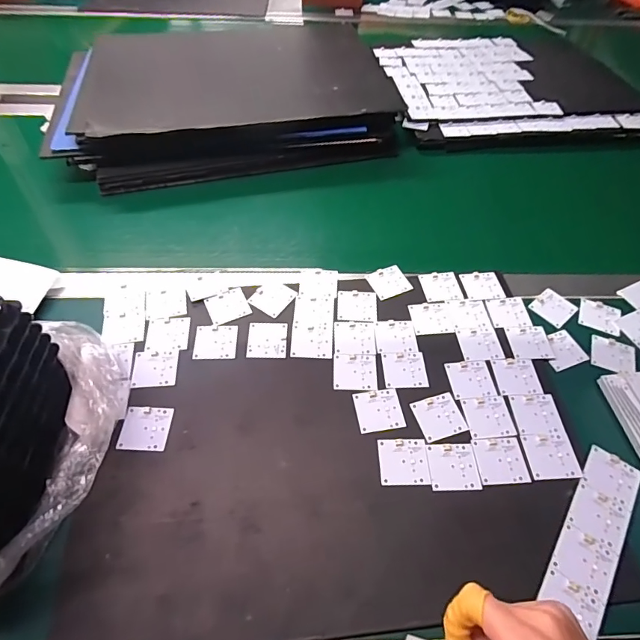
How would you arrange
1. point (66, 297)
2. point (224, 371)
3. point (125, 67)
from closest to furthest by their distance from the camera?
point (224, 371), point (66, 297), point (125, 67)

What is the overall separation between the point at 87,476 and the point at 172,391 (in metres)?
0.15

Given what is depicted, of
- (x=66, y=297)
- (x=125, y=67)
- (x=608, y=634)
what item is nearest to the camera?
(x=608, y=634)

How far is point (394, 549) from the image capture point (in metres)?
0.38

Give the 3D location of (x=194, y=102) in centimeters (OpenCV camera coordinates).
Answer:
(-19.9, -34.4, 67.7)

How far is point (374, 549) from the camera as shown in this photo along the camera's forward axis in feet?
1.24

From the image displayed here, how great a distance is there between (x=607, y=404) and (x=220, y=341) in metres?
0.43

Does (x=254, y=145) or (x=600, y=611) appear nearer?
(x=600, y=611)

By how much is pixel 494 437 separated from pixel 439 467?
69 millimetres

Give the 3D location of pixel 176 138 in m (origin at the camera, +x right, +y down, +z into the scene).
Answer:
(-0.211, -0.267, 0.631)

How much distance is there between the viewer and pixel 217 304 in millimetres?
518

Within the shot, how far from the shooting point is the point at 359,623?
348 mm

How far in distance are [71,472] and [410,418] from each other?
306 mm

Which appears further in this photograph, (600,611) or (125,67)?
(125,67)

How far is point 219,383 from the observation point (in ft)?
1.52

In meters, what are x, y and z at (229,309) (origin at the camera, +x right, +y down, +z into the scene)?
(-0.109, -0.013, 0.515)

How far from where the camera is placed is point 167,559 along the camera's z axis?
369 millimetres

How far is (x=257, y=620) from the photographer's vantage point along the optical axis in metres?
0.34

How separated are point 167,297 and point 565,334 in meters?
0.48

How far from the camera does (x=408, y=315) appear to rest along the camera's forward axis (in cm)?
52.0

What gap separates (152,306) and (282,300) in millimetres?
154

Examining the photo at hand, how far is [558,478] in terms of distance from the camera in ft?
1.34
